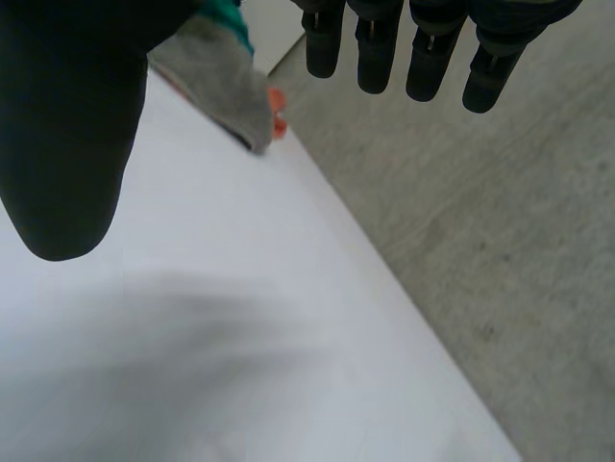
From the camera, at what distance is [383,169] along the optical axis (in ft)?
2.476

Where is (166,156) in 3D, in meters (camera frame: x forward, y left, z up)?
(0.359, 0.130, 0.068)

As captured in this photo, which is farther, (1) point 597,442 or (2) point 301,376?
(1) point 597,442

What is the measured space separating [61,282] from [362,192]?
2.088 ft

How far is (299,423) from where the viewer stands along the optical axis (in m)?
0.249

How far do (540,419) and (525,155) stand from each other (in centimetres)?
40.1

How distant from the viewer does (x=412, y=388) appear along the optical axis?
1.362 ft

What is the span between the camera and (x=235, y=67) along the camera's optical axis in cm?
58.0

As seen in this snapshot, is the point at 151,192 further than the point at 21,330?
Yes

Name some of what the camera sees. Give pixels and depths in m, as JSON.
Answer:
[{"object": "far-off grey cloth", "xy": [226, 82], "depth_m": 0.552}]

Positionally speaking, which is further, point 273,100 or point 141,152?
point 273,100

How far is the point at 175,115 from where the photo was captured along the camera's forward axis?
440 mm

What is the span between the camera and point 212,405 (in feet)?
0.686

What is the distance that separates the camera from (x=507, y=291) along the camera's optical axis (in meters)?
0.592

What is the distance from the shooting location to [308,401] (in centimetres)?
27.0

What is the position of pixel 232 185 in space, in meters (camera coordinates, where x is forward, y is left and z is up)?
(0.421, 0.080, 0.047)

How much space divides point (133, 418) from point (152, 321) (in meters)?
0.056

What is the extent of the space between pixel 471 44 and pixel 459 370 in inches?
22.85
